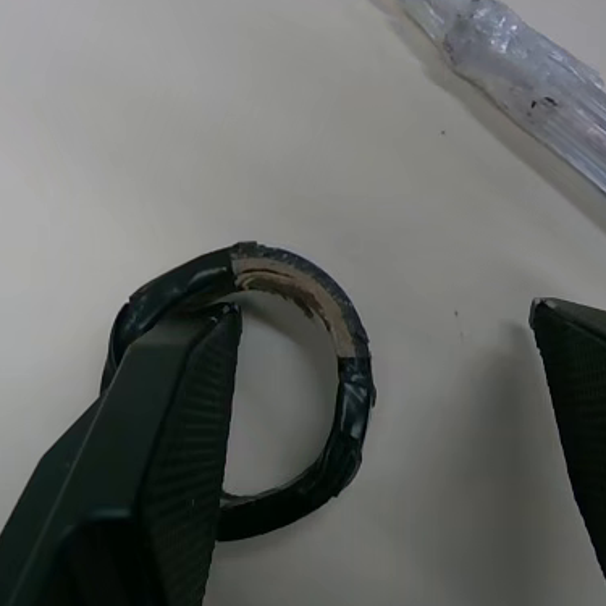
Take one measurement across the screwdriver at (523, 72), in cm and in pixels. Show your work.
True size ≈ 1.4 cm
Edges: (497, 104), (550, 41)
Size in pixels = √((550 − 497)² + (104 − 41)²) = 82 px
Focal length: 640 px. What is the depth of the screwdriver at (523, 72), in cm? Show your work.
Distance from the camera = focal length × true size / size in pixels = 640 × 1.4 / 82 = 10.9 cm
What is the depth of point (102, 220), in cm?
10.9
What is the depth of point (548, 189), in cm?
11.5
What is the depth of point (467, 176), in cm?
11.5
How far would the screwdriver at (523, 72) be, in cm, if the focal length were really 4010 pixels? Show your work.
Distance from the camera = focal length × true size / size in pixels = 4010 × 1.4 / 82 = 68.5 cm
